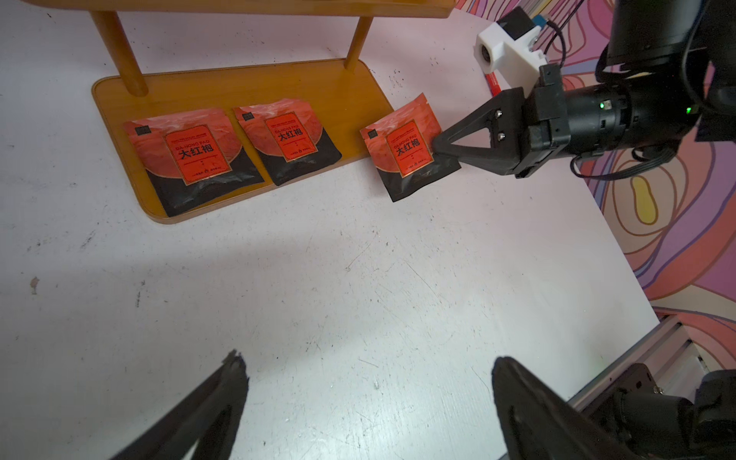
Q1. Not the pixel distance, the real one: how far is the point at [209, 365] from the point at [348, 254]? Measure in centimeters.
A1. 14.1 cm

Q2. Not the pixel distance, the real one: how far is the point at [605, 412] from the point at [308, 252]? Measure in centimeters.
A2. 40.6 cm

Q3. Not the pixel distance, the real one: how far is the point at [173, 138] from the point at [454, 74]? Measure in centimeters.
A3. 45.8 cm

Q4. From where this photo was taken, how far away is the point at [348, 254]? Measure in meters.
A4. 0.265 m

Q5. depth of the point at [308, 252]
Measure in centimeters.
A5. 24.9 cm

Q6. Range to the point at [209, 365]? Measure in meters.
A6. 0.189 m

